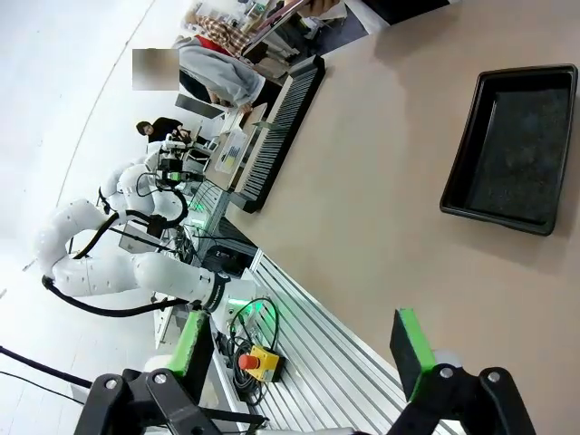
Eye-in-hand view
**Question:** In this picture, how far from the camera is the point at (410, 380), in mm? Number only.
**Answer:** 102

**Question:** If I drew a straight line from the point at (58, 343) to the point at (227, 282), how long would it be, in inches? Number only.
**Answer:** 127.5

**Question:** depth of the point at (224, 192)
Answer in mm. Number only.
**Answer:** 2022

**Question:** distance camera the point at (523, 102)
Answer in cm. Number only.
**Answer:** 28.4

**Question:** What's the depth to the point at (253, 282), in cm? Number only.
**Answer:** 105.7

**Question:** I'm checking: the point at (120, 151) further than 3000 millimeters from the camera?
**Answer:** Yes

